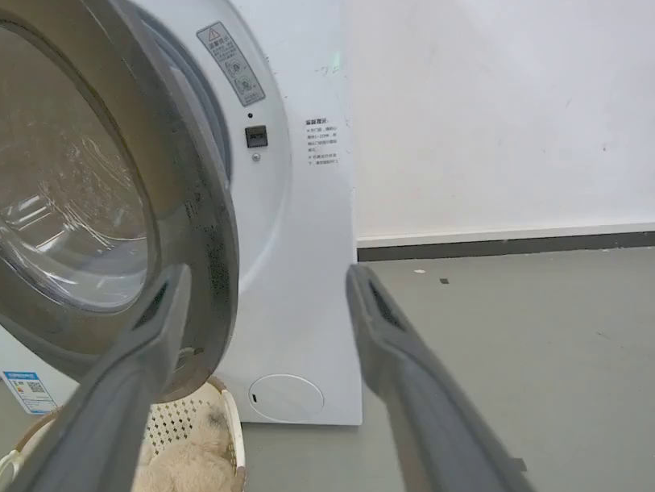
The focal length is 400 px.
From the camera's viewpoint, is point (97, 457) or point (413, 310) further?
point (413, 310)

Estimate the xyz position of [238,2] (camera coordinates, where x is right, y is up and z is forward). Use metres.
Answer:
(-0.079, 0.218, 0.346)

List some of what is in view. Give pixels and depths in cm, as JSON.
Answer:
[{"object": "washing machine", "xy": [304, 289], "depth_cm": 49.9}]

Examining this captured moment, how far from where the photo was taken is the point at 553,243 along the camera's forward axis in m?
1.068

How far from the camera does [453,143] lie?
0.941 m

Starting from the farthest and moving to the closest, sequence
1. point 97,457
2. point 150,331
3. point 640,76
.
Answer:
point 640,76
point 150,331
point 97,457

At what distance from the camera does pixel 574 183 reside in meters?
0.995

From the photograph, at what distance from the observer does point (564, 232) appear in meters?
1.047

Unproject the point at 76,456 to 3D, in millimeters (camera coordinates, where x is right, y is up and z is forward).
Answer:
(-39, -33, 55)

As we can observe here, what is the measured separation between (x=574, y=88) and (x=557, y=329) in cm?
49.7

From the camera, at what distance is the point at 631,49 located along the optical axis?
860mm

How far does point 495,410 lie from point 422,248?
46.3cm

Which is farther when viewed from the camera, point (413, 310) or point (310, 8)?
point (413, 310)

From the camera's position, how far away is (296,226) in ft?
1.492

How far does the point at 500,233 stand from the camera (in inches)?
41.28

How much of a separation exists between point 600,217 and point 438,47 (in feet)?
1.877

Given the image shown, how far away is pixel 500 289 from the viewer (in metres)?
0.971

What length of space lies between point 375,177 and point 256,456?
25.97 inches
